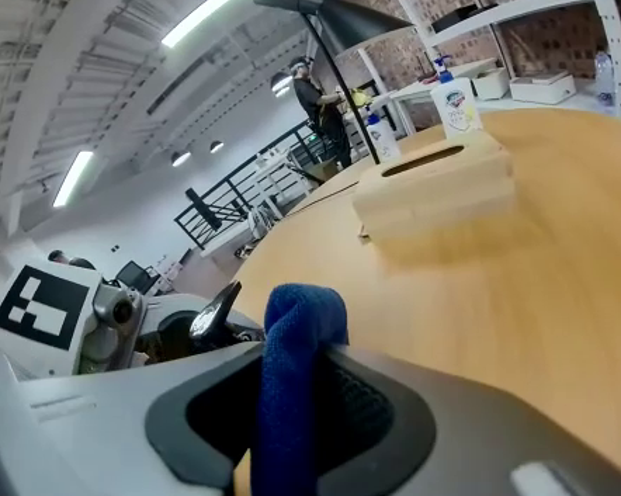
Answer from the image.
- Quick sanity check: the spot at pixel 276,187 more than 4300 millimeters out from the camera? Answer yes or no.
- No
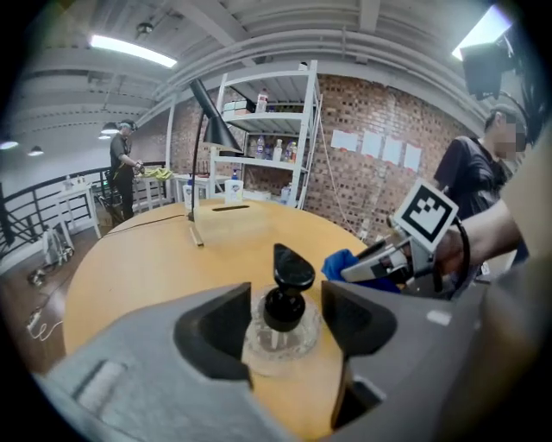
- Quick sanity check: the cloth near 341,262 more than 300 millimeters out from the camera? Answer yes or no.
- No
